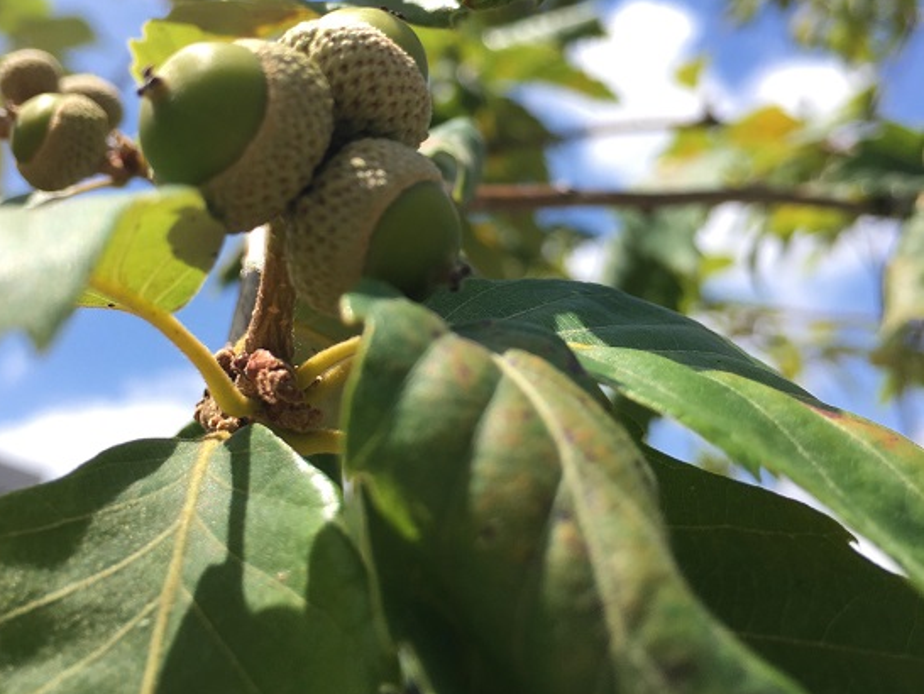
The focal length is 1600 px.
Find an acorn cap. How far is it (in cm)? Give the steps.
Pixel: (276, 143)
Edge pixels: (241, 231), (308, 61)
Size in pixels = √((308 - 241)² + (231 - 61)²) = 183 px
Actual size ≈ 1.8 cm
Depth = focal length · actual size / size in pixels = 1600 · 1.8 / 183 = 15.7 cm
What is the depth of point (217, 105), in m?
0.159
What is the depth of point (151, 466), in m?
0.172
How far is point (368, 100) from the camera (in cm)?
17.1
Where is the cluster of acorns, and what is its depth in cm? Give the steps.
Pixel: (312, 148)
Edge pixels: (170, 56), (457, 249)
Size in pixels = √((457 - 170)² + (249 - 56)²) = 346 px
Actual size ≈ 3.5 cm
Depth = focal length · actual size / size in pixels = 1600 · 3.5 / 346 = 16.2 cm
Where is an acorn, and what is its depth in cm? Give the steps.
Pixel: (237, 126)
Edge pixels: (139, 92), (324, 153)
Size in pixels = √((324 - 139)² + (153 - 92)²) = 195 px
Actual size ≈ 1.9 cm
Depth = focal length · actual size / size in pixels = 1600 · 1.9 / 195 = 15.6 cm
